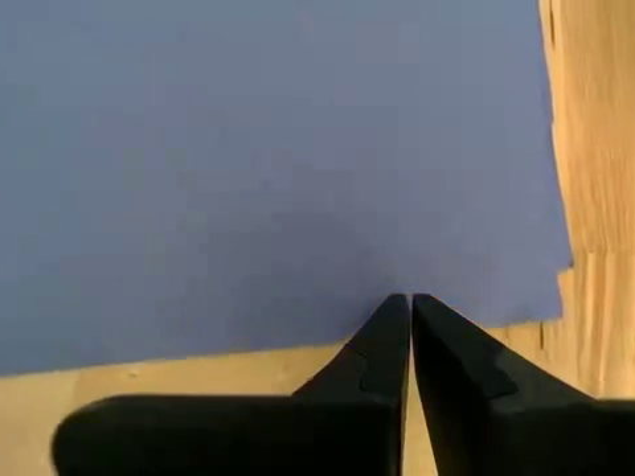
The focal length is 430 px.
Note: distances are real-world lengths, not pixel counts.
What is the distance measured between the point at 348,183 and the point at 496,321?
63mm

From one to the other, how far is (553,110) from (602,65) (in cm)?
3.3

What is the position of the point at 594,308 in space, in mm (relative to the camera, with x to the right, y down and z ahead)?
(95, 24, 138)

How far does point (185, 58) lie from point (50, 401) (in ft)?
0.298

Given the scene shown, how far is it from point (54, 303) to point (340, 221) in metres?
0.073

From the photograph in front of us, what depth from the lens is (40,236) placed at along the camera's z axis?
0.351 ft

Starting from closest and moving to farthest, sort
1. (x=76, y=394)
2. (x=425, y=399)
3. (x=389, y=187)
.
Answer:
(x=425, y=399), (x=76, y=394), (x=389, y=187)

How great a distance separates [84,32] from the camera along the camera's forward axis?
115 millimetres

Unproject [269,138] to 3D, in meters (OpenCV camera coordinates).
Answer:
(-0.013, -0.028, 0.121)

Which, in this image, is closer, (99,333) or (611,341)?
(99,333)

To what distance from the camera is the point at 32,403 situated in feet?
0.335

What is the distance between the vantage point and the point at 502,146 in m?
0.137

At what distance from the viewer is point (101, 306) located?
0.353 feet

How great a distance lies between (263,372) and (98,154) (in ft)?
0.226

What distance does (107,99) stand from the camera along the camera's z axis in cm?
11.4

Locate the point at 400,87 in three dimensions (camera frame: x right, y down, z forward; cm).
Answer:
(2.6, -4.7, 13.1)

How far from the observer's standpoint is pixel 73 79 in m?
0.113

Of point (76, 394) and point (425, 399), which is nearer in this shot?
point (425, 399)

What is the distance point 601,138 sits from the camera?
0.485 ft

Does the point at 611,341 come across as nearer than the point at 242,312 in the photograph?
No

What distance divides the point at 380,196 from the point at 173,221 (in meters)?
0.057

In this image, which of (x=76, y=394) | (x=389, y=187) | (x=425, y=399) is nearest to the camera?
(x=425, y=399)

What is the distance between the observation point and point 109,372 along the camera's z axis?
0.106 m
